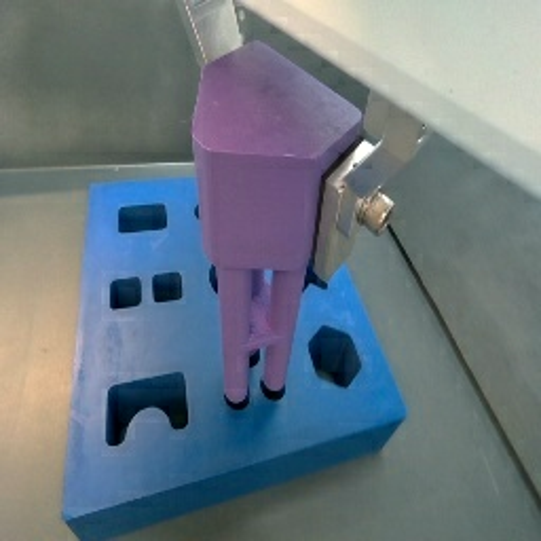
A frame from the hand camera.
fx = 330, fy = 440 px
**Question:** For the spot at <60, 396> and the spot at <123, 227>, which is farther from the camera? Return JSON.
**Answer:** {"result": "spot at <123, 227>"}

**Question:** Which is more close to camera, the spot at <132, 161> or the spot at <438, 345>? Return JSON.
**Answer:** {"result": "spot at <438, 345>"}

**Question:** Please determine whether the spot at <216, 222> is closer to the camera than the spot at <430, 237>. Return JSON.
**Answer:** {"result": true}

